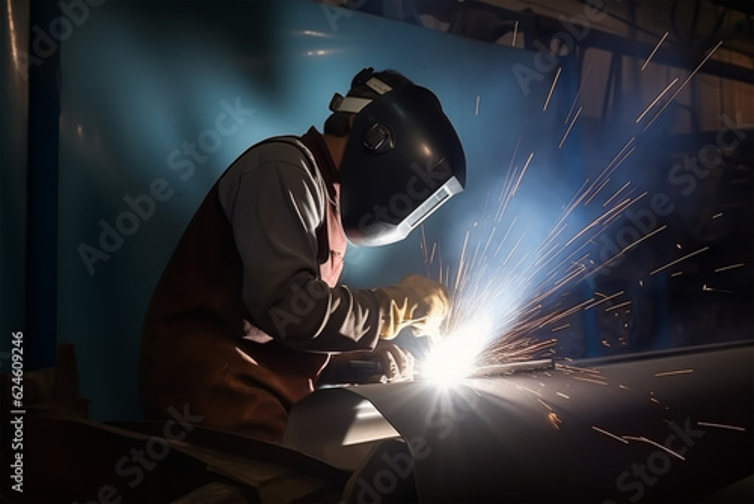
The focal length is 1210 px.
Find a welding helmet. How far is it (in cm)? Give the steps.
Pixel: (395, 160)
Endpoints: (385, 243), (404, 85)
Size in pixels = sqrt((404 - 385)**2 + (243 - 85)**2) = 159 px
Real size ~ 31.7 cm
Depth = focal length * real size / size in pixels = 1210 * 31.7 / 159 = 241.2 cm
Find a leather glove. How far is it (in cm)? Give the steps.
Pixel: (412, 307)
Endpoints: (382, 317), (447, 296)
Size in pixels = sqrt((447 - 382)**2 + (317 - 296)**2) = 68 px
Real size ~ 14.1 cm
Depth = focal length * real size / size in pixels = 1210 * 14.1 / 68 = 250.9 cm
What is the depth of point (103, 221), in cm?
256.0
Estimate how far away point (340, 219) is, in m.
2.455
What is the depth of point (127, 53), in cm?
261.9
